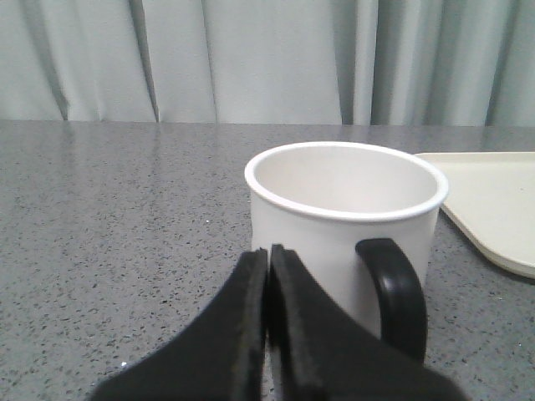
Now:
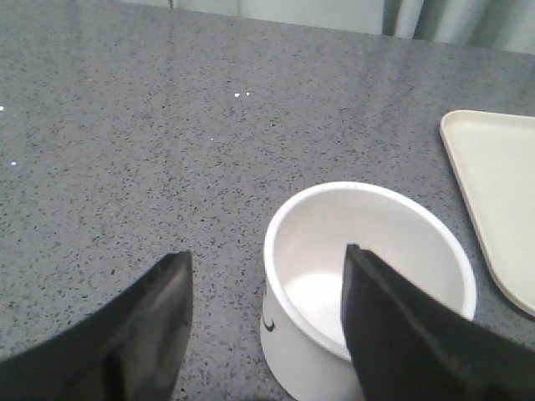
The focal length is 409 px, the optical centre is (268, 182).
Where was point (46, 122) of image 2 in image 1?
[37, 191]
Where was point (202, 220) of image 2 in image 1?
[188, 240]
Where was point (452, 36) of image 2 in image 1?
[403, 121]
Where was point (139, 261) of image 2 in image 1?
[123, 273]
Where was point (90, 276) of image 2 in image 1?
[71, 288]
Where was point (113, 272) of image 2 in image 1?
[95, 283]
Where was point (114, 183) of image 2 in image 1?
[100, 223]
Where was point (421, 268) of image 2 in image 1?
[400, 203]
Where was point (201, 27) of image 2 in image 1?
[184, 130]
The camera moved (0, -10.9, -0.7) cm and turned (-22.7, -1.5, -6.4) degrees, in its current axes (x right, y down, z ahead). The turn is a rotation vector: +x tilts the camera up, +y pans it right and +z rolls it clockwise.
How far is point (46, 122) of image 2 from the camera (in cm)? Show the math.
In image 1: (37, 191)
Lens distortion: small
Corrected for the turn = (37, 191) rotated by (22.7, 1.5, 6.4) degrees = (42, -5)
Shift in y = -5 − 122 = -127 px
Pixels from centre = -5 − 182 = -187 px
Depth = (focal length × move down − pixels from centre × move ahead) / shift = (409 × (-10.9) − (-187) × (-0.7)) / (-127) = (-4458.1 − 130.9) / (-127) = -4589 / (-127) = 36.1 cm
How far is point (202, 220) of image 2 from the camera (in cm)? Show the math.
In image 1: (188, 240)
Lens distortion: small
Corrected for the turn = (188, 240) rotated by (22.7, 1.5, 6.4) degrees = (200, 67)
Shift in y = 67 − 220 = -153 px
Pixels from centre = 67 − 182 = -115 px
Depth = (focal length × move down − pixels from centre × move ahead) / shift = (409 × (-10.9) − (-115) × (-0.7)) / (-153) = (-4458.1 − 80.5) / (-153) = -4538.6 / (-153) = 29.7 cm
